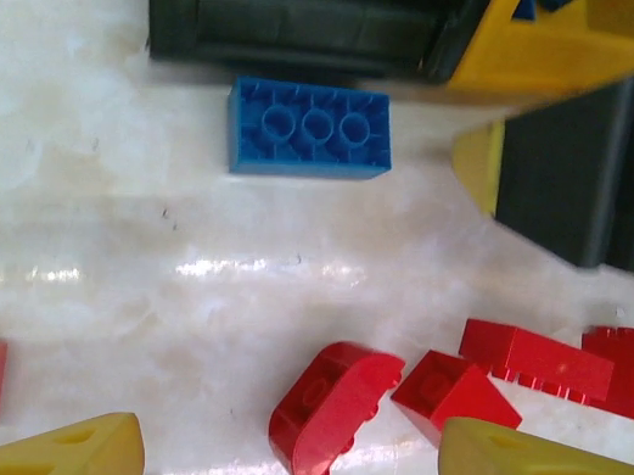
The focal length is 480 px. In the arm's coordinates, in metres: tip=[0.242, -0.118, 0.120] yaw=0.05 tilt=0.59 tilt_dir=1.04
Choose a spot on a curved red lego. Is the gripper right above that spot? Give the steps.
Curved red lego: at (337, 394)
Spot straight below the gripper: (199, 355)
Offset right in the picture ≈ 0.046 m
Offset up in the picture ≈ -0.012 m
Picture right, in the arm's axes = (cos(yaw), sin(yaw)) = (cos(0.05), sin(0.05)) = (0.999, 0.050)
Picture up, in the arm's axes = (-sin(yaw), cos(yaw)) = (-0.050, 0.999)
Move = offset right * picture right + offset up * picture up = 0.046 * (0.999, 0.050) + (-0.012) * (-0.050, 0.999) = (0.047, -0.010) m
New position = tip + move = (0.242, -0.118) + (0.047, -0.010) = (0.289, -0.128) m
Distance to move = sqrt(0.047^2 + (-0.010)^2) = 0.048 m
Lined up (within 0.02 m)? 0.048 >= 0.02, so no
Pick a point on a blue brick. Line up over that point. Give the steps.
Blue brick: at (291, 129)
Spot straight below the gripper: (199, 355)
Offset right in the picture ≈ 0.029 m
Offset up in the picture ≈ 0.089 m
Picture right, in the arm's axes = (cos(yaw), sin(yaw)) = (cos(0.05), sin(0.05)) = (0.999, 0.050)
Picture up, in the arm's axes = (-sin(yaw), cos(yaw)) = (-0.050, 0.999)
Move = offset right * picture right + offset up * picture up = 0.029 * (0.999, 0.050) + 0.089 * (-0.050, 0.999) = (0.025, 0.090) m
New position = tip + move = (0.242, -0.118) + (0.025, 0.090) = (0.267, -0.028) m
Distance to move = sqrt(0.025^2 + 0.090^2) = 0.093 m
Already lined up (within 0.02 m)? 0.093 >= 0.02, so no
